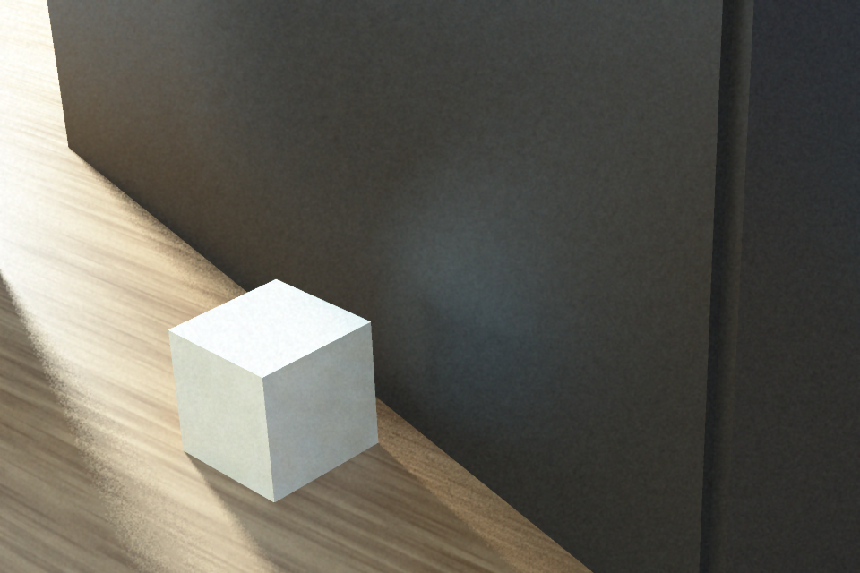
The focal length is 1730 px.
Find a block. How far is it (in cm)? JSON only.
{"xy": [275, 388], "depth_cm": 57.0}
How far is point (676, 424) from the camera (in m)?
0.484
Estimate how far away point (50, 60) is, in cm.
98.6
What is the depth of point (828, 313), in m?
0.472
